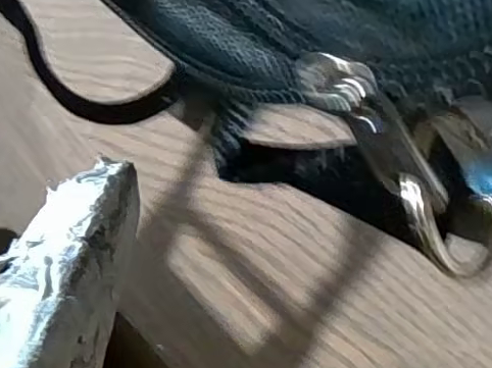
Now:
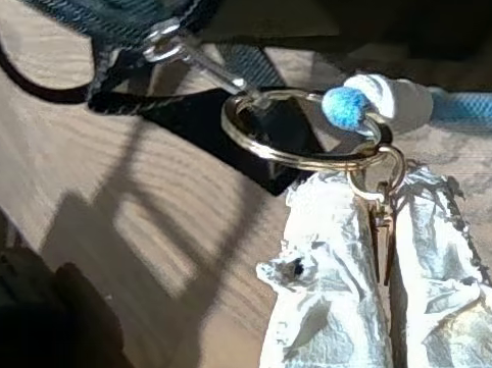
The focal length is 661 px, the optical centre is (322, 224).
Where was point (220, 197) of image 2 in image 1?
[316, 236]
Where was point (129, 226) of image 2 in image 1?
[187, 264]
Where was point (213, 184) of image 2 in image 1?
[307, 219]
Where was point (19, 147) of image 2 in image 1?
[41, 164]
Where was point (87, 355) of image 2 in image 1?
out of view
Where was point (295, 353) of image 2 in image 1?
moved
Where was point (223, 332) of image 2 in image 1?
out of view
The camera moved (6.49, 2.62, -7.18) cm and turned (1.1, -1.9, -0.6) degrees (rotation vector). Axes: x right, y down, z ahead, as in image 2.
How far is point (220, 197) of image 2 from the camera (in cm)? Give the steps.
Same point in image 1: (316, 236)
Lens distortion: small
With the camera's turn undone = (316, 236) rotated by (-1.1, 1.9, 0.6) degrees = (338, 249)
Shift in x = 338 - 220 = 118 px
Pixels from centre = 338 - 322 = 16 px
Depth = (focal length * move right - pixels from centre * move ahead) / shift = (661 * 6.49 - 16 * (-7.18)) / 118 = (4289.89 - (-114.88)) / 118 = 4404.77 / 118 = 37.3 cm
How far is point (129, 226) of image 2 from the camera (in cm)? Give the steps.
Same point in image 1: (187, 264)
Lens distortion: small
With the camera's turn undone = (187, 264) rotated by (-1.1, 1.9, 0.6) degrees = (209, 275)
Shift in x = 209 - 129 = 80 px
Pixels from centre = 209 - 322 = -113 px
Depth = (focal length * move right - pixels from centre * move ahead) / shift = (661 * 6.49 - (-113) * (-7.18)) / 80 = (4289.89 - 811.34) / 80 = 3478.55 / 80 = 43.5 cm
